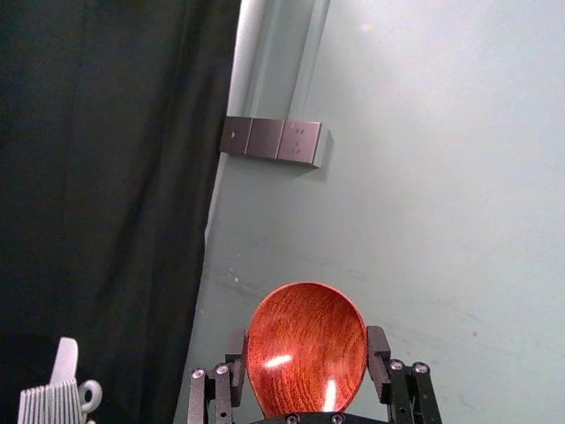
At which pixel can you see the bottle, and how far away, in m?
I can't see the bottle here.
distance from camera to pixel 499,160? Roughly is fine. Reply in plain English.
The depth of pixel 499,160 is 0.56m.
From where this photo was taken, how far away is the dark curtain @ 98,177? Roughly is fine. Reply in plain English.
The dark curtain @ 98,177 sits 0.73m from the camera.
